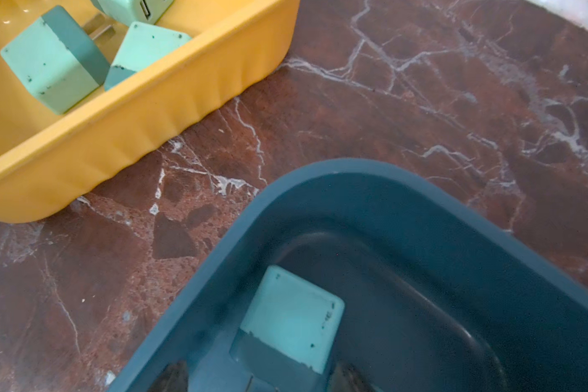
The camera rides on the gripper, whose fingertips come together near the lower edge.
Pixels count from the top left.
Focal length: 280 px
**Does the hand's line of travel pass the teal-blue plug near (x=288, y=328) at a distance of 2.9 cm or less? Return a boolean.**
true

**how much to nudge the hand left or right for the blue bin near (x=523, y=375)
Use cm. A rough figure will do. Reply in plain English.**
Compared with the fingertips, the blue bin near (x=523, y=375) sits off to the side by 12 cm right.

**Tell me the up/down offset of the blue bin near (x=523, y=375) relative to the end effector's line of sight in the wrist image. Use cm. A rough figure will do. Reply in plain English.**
From the hand camera's perspective, the blue bin near (x=523, y=375) is offset from the gripper centerline by 3 cm down.

